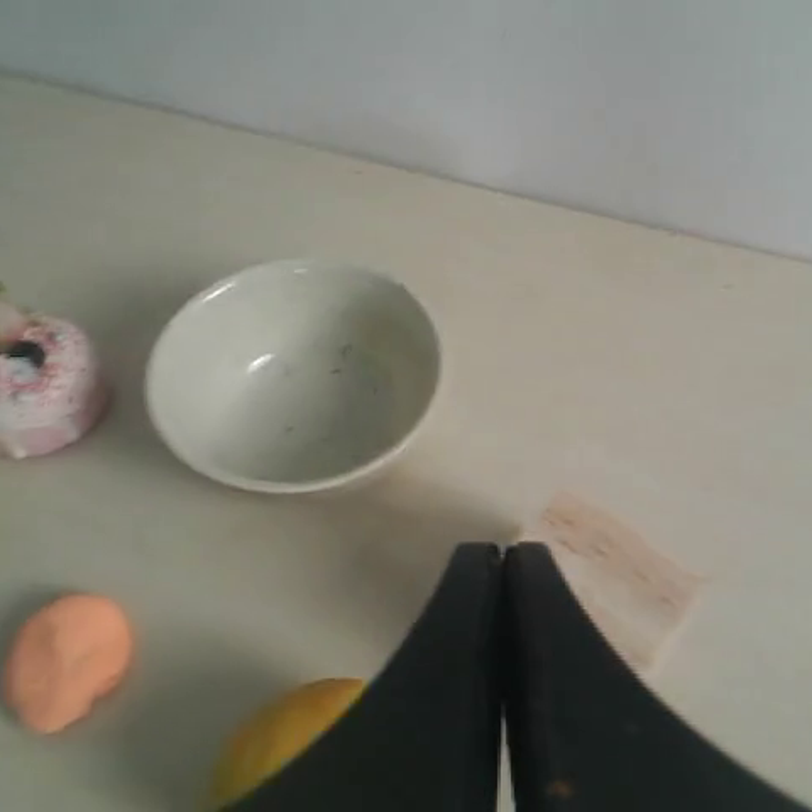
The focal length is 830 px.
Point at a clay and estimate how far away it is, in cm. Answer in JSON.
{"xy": [70, 655], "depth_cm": 32.5}
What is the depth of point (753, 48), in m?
0.382
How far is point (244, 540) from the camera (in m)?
0.373
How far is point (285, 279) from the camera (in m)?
0.404
